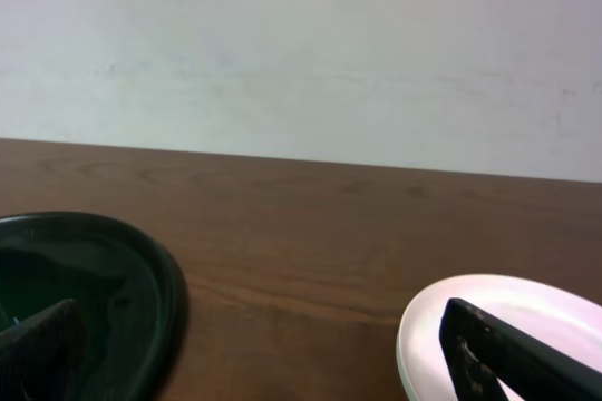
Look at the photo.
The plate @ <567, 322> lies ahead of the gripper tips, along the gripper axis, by 6 inches.
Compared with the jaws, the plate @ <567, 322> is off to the right.
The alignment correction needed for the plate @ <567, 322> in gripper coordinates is 9 inches to the right and 5 inches down.
